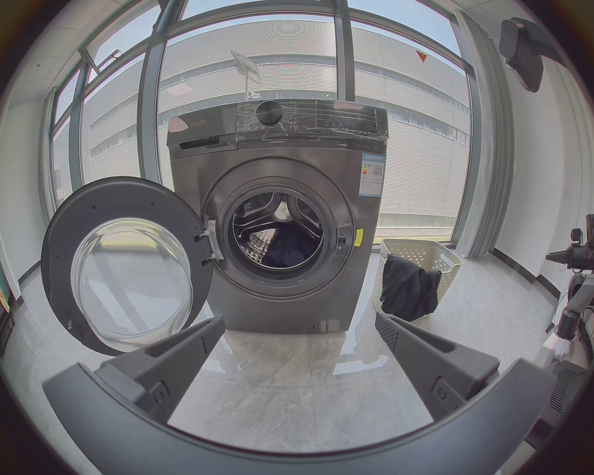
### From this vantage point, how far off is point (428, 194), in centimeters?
approximately 116.7 centimeters

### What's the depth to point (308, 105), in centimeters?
approximately 30.8 centimeters

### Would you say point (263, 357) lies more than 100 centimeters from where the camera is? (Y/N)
N

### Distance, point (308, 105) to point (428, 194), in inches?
approximately 56.5 inches

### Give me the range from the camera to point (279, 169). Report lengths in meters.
approximately 0.379 meters

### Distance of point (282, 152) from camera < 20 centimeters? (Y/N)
N

